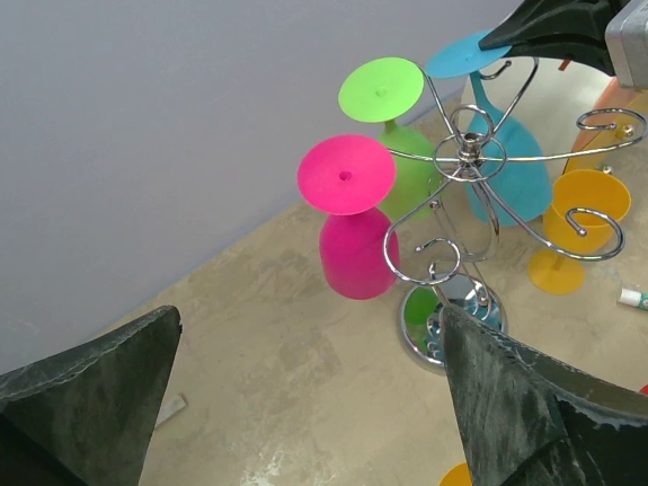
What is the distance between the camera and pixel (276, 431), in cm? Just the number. 57.0
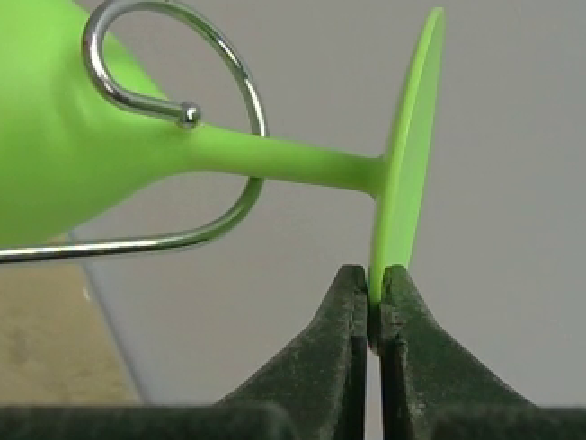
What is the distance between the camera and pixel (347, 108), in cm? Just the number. 43.2
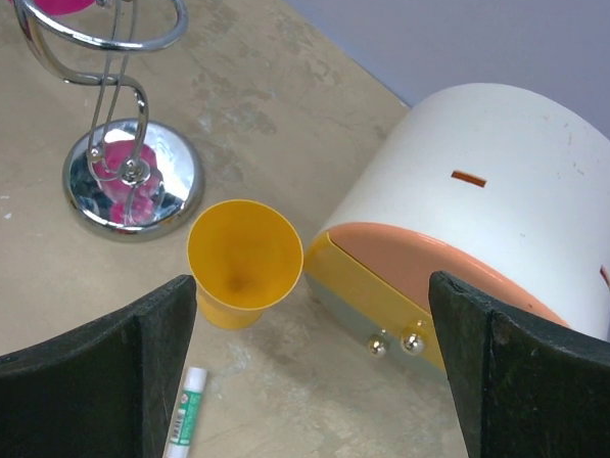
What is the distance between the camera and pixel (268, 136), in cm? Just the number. 52.3
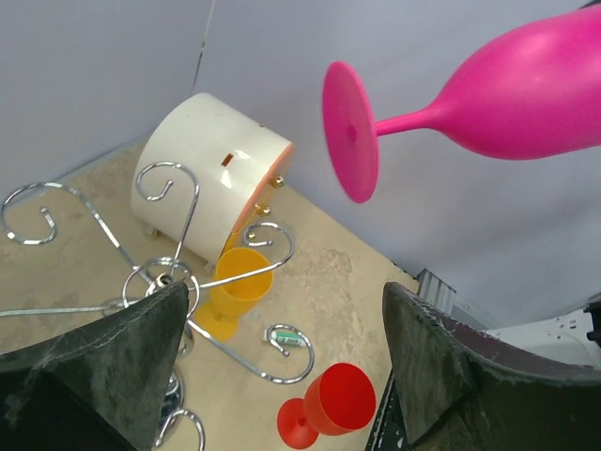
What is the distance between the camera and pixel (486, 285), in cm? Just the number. 88.0
